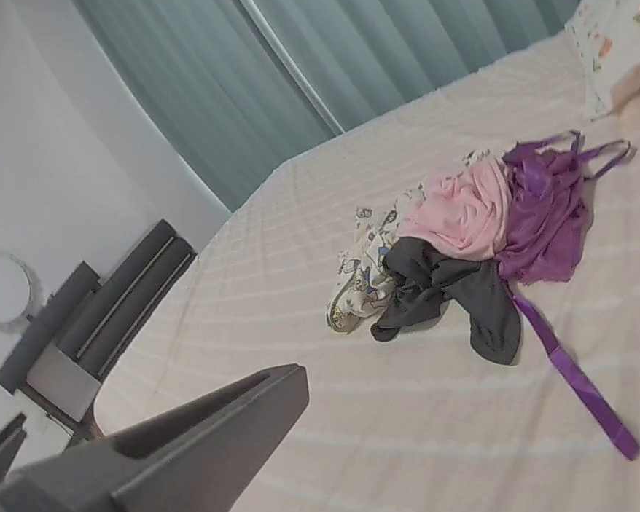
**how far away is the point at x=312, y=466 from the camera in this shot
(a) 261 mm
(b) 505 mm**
b

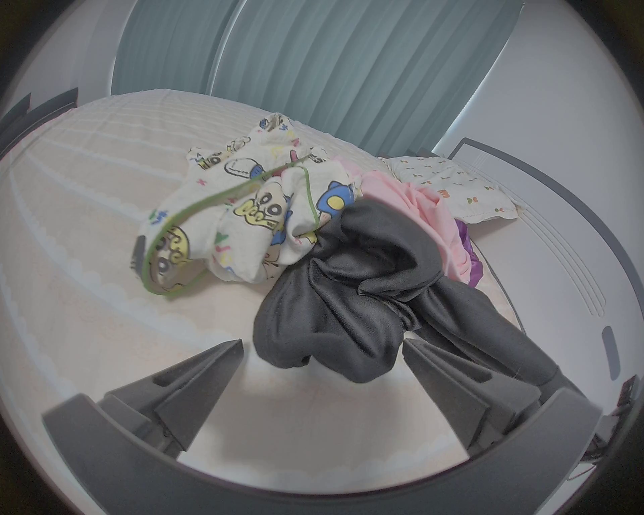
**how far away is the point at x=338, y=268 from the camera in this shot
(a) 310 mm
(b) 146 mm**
b

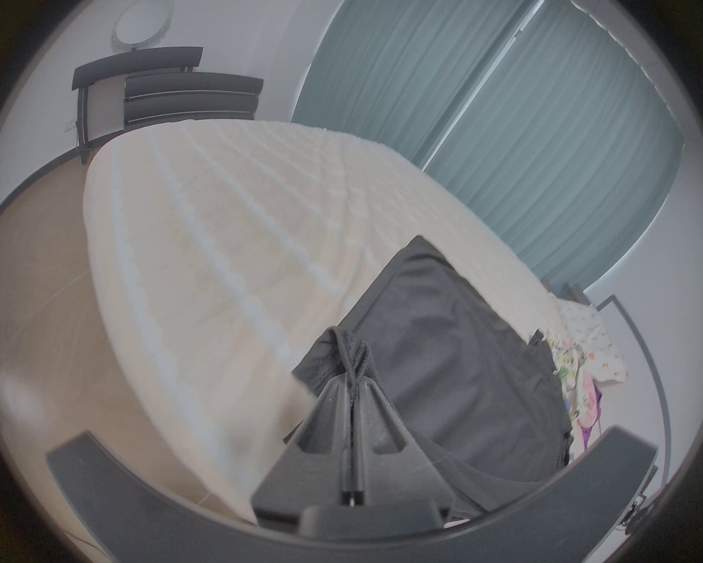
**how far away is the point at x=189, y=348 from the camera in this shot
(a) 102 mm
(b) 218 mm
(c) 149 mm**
a

